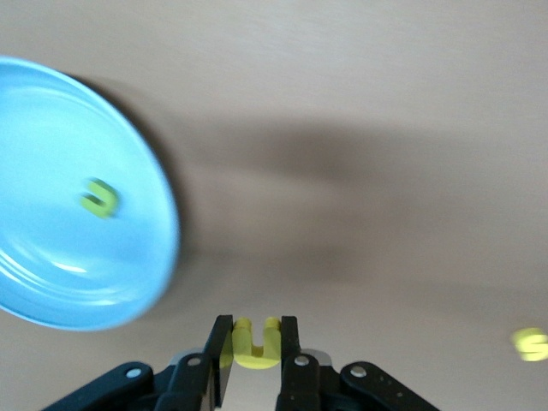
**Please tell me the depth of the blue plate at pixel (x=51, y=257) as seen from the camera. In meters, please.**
0.263m.

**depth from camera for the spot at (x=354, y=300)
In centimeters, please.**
25.5cm.

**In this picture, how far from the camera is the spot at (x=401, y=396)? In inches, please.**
3.8in.

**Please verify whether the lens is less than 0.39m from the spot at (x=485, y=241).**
Yes.

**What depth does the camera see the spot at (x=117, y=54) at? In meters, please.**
0.209m.

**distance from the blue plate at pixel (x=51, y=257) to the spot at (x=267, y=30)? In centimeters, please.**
23.6cm.

